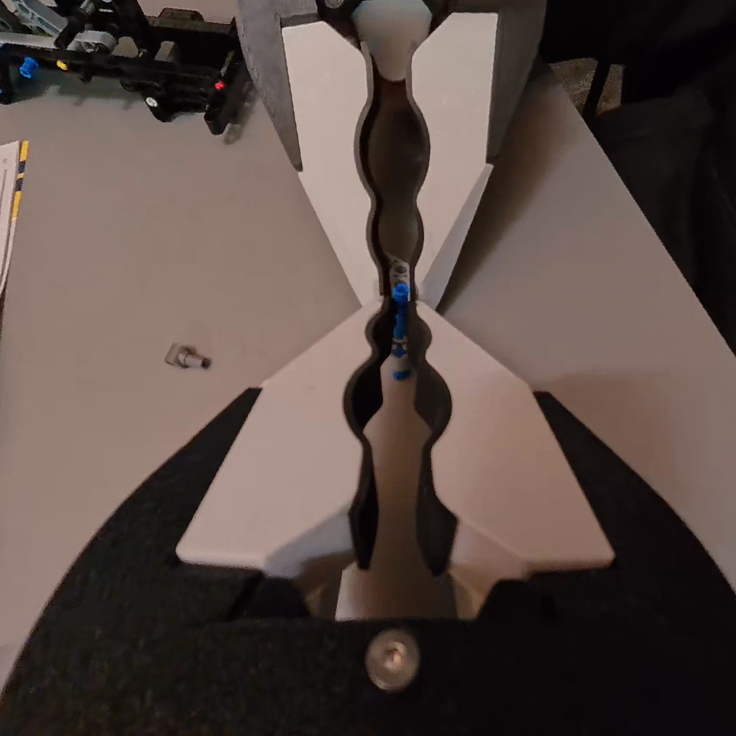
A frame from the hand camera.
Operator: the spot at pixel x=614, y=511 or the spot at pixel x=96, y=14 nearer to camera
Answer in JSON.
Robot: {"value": "spot at pixel x=614, y=511"}
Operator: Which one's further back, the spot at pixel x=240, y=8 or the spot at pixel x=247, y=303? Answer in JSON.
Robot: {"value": "spot at pixel x=247, y=303"}
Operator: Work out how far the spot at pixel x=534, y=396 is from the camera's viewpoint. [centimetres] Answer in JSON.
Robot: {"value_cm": 9.3}
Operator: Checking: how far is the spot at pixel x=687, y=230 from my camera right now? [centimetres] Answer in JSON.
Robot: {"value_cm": 18.2}
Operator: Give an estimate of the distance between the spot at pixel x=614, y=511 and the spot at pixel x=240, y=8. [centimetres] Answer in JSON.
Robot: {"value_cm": 16.4}
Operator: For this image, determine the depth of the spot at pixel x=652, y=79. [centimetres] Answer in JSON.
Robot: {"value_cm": 22.3}
